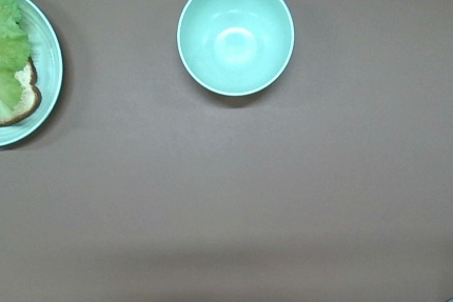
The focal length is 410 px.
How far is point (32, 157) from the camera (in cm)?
53.8
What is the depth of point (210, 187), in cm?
54.4
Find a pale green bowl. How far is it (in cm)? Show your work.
Position in the image: (236, 27)
Opposite edges: (177, 35), (293, 35)
Span in the image = 293 − 177 = 116 px
True span ≈ 13.9 cm
Depth = focal length × true span ÷ span in the image = 410 × 13.9 ÷ 116 = 49.1 cm
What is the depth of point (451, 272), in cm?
56.0
